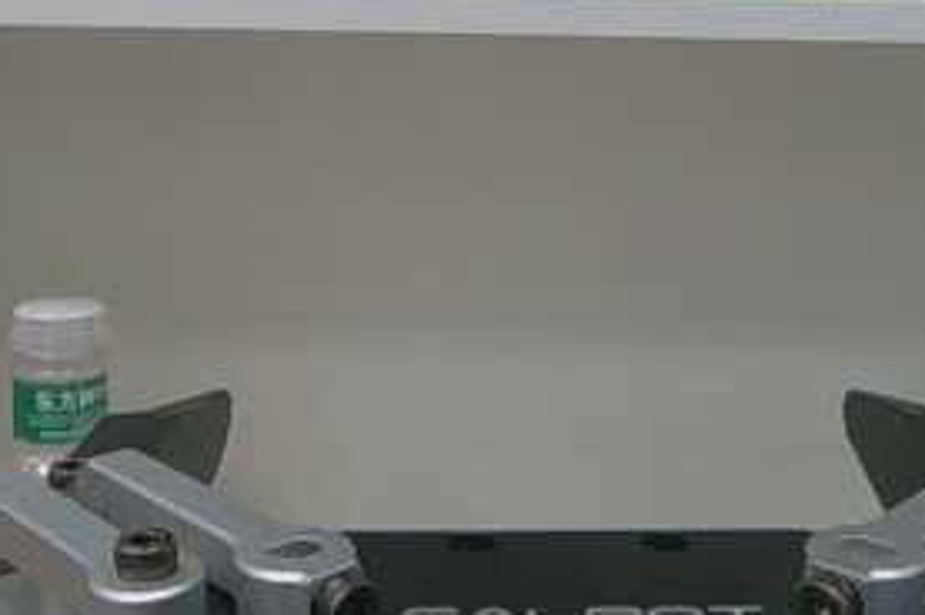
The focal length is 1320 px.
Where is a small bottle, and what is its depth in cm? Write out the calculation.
Position in the image: (55, 332)
Opposite edges: (11, 386), (105, 386)
Apparent span = 105 - 11 = 94 px
Physical span ≈ 4.1 cm
Depth = focal length * physical span / apparent span = 1320 * 4.1 / 94 = 57.6 cm
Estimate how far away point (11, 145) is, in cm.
76.3
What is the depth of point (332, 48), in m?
0.55
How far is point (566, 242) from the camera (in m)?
0.78
